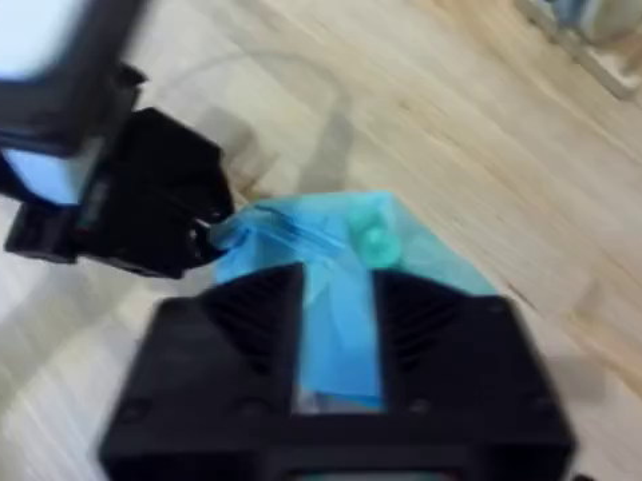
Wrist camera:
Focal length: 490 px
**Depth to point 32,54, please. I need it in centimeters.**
12.3 cm

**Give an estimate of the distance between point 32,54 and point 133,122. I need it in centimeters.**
14.2 cm

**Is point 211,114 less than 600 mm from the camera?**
Yes

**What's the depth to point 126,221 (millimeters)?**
255 mm

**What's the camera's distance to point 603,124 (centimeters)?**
37.8 cm

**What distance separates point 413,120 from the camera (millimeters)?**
400 mm

